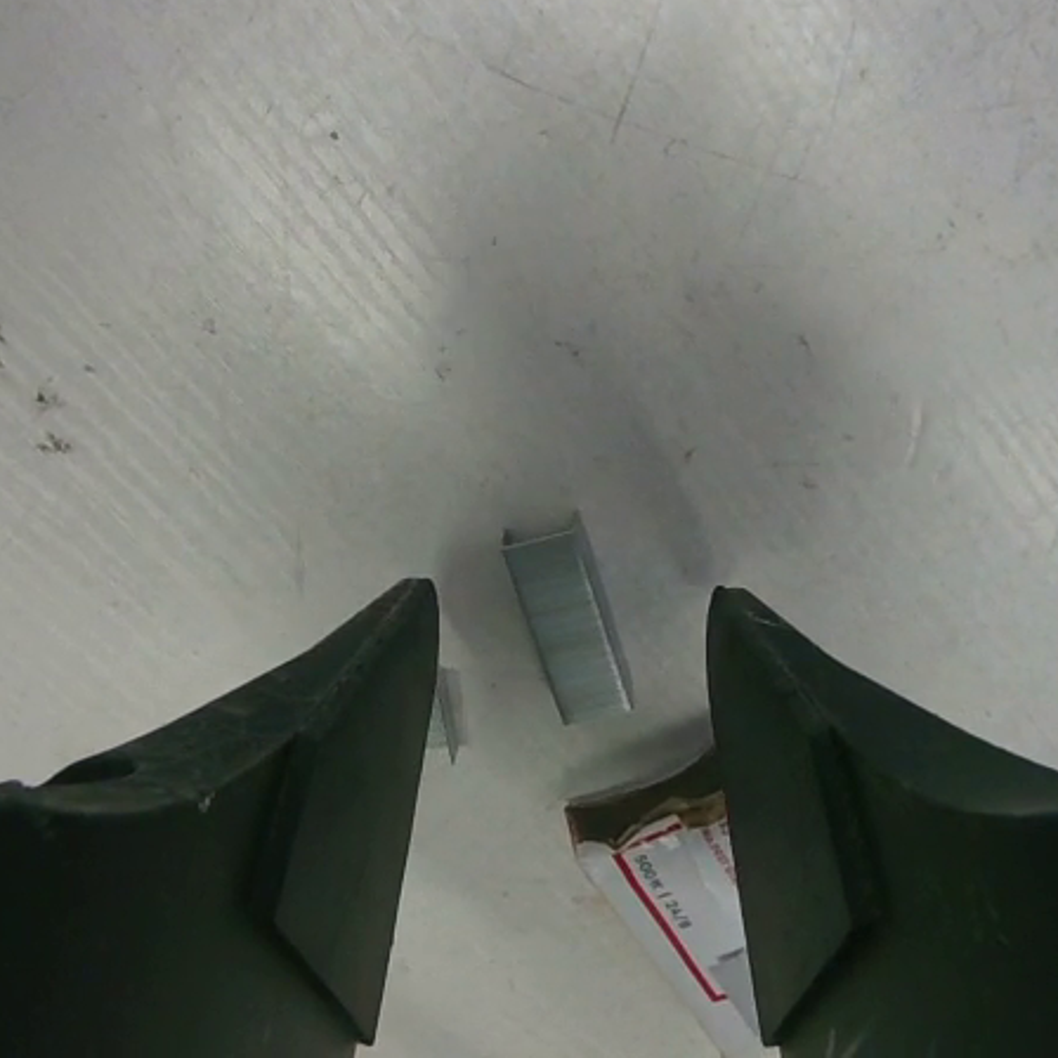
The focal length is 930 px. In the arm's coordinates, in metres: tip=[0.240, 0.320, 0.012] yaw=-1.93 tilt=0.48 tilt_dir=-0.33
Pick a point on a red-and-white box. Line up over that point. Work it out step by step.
Red-and-white box: pixel (664, 882)
Spot straight below the gripper: (570, 596)
Offset right in the image ~ 0.017 m
Offset up in the image ~ -0.056 m
Image right, in the arm's axes = (cos(yaw), sin(yaw)) = (cos(-1.93), sin(-1.93)) = (-0.352, -0.936)
Image up, in the arm's axes = (-sin(yaw), cos(yaw)) = (0.936, -0.352)
Move = offset right * image right + offset up * image up = 0.017 * (-0.352, -0.936) + (-0.056) * (0.936, -0.352) = (-0.058, 0.004) m
Target = tip + move = (0.240, 0.320) + (-0.058, 0.004) = (0.182, 0.324) m
Length of the move = sqrt((-0.058)**2 + 0.004**2) = 0.058 m
Lined up before the move (within 0.02 m)? 0.058 >= 0.02, so no
